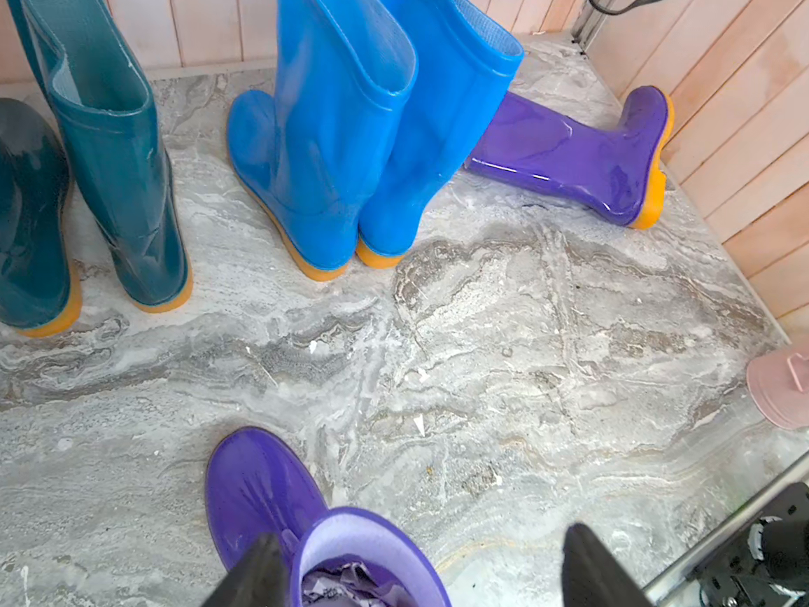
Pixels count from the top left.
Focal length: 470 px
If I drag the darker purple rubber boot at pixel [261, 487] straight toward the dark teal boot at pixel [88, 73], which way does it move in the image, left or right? left
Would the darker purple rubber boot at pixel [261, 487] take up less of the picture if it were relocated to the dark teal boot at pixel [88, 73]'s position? no
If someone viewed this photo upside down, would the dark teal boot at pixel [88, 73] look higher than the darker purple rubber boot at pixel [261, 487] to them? no
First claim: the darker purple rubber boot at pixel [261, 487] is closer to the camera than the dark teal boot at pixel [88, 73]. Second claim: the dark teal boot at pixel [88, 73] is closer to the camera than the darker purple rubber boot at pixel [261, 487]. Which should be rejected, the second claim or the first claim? the first claim
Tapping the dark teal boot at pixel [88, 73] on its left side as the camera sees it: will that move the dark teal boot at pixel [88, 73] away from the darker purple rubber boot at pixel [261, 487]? no
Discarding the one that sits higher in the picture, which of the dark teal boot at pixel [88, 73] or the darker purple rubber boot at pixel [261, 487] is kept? the darker purple rubber boot
